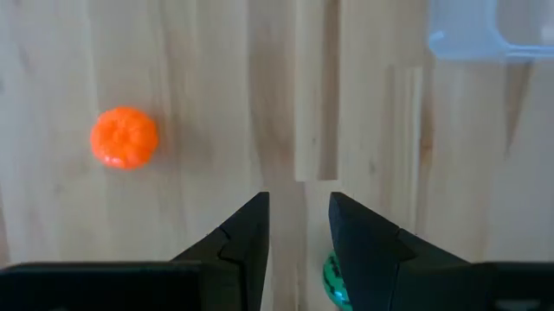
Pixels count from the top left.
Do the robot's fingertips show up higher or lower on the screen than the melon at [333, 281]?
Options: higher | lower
higher
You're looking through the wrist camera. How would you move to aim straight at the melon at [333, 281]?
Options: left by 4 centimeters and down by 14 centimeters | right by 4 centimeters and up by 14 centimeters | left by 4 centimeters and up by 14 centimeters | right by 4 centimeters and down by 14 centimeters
right by 4 centimeters and down by 14 centimeters
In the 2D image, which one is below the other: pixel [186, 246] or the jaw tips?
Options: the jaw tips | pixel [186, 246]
pixel [186, 246]
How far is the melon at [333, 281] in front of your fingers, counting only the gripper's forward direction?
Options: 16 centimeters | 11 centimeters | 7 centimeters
11 centimeters
